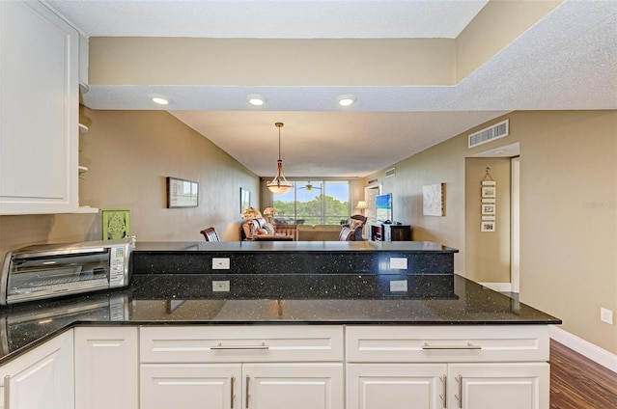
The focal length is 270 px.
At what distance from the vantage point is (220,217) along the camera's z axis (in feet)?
17.1

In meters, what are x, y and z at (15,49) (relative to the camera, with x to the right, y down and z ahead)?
(-1.31, -0.69, 1.22)

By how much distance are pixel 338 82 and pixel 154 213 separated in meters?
2.37

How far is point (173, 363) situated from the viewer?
127 cm

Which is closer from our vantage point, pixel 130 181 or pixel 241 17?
pixel 241 17

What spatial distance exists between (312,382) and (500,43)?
73.7 inches

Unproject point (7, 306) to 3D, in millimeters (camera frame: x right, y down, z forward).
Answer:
(-1493, 505, 1350)

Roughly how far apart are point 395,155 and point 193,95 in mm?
5062

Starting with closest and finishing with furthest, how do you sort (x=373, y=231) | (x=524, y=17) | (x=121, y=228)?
1. (x=524, y=17)
2. (x=121, y=228)
3. (x=373, y=231)

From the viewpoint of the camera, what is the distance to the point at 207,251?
194 centimetres

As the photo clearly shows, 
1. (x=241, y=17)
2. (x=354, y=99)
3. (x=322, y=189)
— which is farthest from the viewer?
(x=322, y=189)

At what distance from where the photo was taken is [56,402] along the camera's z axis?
1.16 metres

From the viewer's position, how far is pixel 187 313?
1.32 m

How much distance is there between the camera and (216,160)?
498 cm

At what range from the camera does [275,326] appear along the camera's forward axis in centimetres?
127

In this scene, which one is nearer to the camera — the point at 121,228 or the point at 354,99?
the point at 354,99

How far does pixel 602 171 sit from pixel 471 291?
191cm

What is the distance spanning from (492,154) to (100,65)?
4.54m

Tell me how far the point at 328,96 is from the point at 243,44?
61 centimetres

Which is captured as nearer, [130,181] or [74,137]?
[74,137]

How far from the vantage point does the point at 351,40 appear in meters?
1.67

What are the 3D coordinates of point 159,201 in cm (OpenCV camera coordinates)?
(-165, -4, 302)

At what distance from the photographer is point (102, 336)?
1.25 meters
